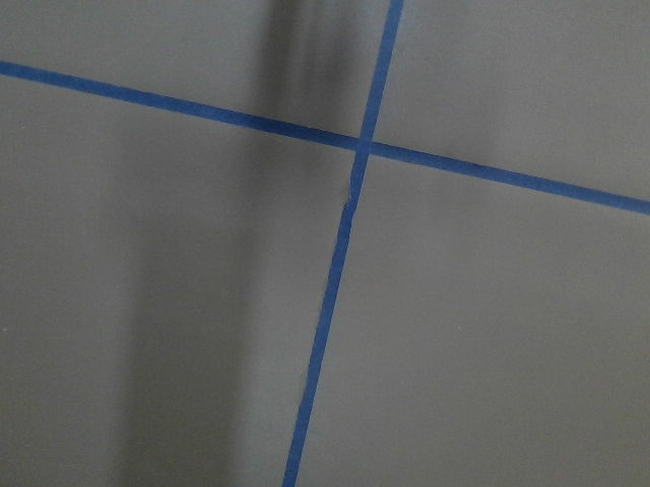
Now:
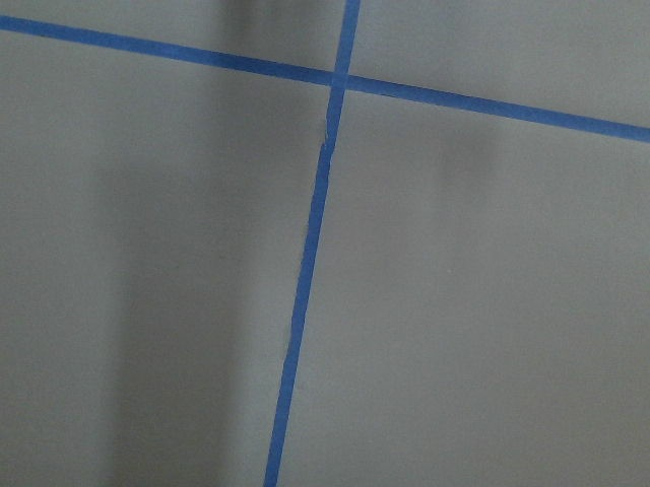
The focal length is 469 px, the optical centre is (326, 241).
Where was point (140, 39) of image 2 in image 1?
[180, 99]
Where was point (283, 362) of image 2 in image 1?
[299, 408]
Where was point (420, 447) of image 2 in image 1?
out of view
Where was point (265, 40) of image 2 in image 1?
[297, 106]
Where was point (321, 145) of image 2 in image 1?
[344, 205]
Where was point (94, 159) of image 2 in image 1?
[131, 209]
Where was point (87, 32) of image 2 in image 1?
[131, 91]
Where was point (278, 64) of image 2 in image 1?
[308, 128]
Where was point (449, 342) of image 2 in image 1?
[457, 395]
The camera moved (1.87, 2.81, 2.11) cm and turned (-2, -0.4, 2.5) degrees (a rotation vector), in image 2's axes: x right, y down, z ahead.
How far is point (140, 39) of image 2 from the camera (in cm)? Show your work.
Match in image 1: (180, 99)
Lens distortion: small
With the camera's turn undone = (180, 99) rotated by (2, 0.4, -2.5) degrees = (176, 88)
Shift in y = 88 - 39 = 49 px
Pixels from centre = 88 - 241 = -153 px
Depth = (focal length * move down - pixels from centre * move ahead) / shift = (469 * 2.81 - (-153) * 2.11) / 49 = (1317.89 - (-322.83)) / 49 = 1640.72 / 49 = 33.5 cm
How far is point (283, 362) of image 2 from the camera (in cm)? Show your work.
Match in image 1: (299, 408)
Lens distortion: small
With the camera's turn undone = (299, 408) rotated by (2, 0.4, -2.5) degrees = (309, 391)
Shift in y = 391 - 362 = 29 px
Pixels from centre = 391 - 241 = 150 px
Depth = (focal length * move down - pixels from centre * move ahead) / shift = (469 * 2.81 - 150 * 2.11) / 29 = (1317.89 - 316.5) / 29 = 1001.39 / 29 = 34.5 cm
